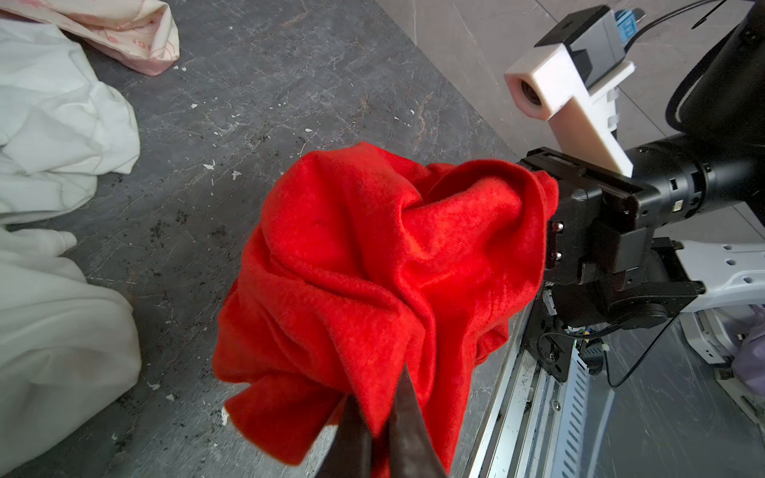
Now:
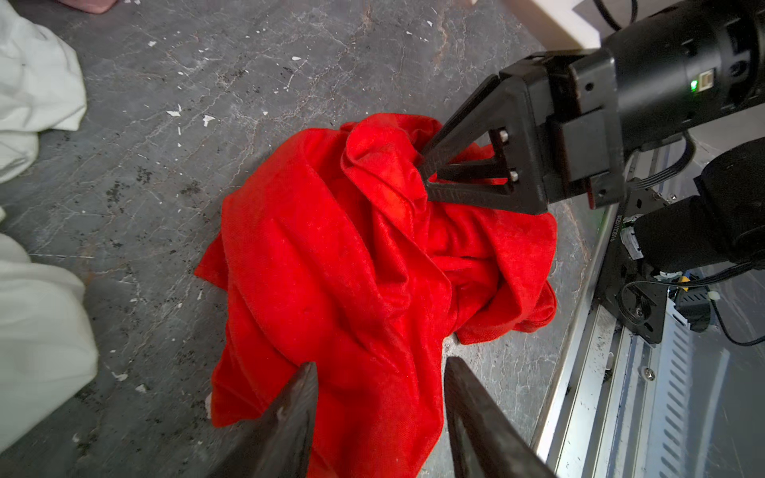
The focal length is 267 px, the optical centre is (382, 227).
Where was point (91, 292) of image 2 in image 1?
[135, 313]
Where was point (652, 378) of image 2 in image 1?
[558, 409]
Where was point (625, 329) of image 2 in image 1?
[542, 370]
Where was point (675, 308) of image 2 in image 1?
[579, 356]
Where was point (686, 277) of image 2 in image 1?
[587, 331]
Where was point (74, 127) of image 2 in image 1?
[128, 171]
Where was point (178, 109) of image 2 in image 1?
[212, 163]
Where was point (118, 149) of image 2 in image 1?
[161, 193]
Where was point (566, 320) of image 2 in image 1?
[500, 360]
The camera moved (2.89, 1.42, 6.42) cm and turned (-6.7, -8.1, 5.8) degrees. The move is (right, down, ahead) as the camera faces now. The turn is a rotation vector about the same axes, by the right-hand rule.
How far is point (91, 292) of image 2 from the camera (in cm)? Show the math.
Match in image 1: (135, 313)
Lens distortion: small
Corrected for the turn = (135, 313) rotated by (6.7, 8.1, -5.8) degrees = (210, 292)
Parallax in x = 210 - 91 = 119 px
Pixels from centre = 210 - 382 = -172 px
Depth = (focal length * move right - pixels from centre * move ahead) / parallax = (267 * 2.89 - (-172) * 6.42) / 119 = (771.63 - (-1104.24)) / 119 = 1875.87 / 119 = 15.8 cm
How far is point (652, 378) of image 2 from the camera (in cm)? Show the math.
Match in image 1: (558, 409)
Lens distortion: small, but non-square pixels can throw off triangulation
Depth by eye: about 24.5 cm
